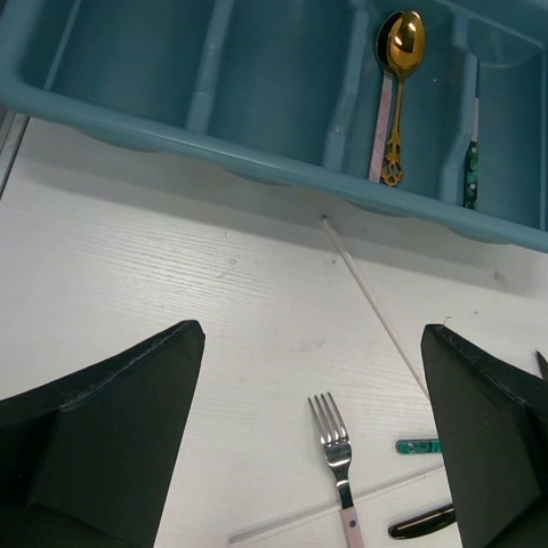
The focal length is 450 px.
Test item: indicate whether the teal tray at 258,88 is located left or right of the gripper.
Relative to my fingers, the teal tray at 258,88 is on my left.

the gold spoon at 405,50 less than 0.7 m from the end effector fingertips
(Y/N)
Y.

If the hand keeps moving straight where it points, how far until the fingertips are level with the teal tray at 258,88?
Depth-wise, along the approach, the teal tray at 258,88 lies in front of the fingers by 0.349 m.

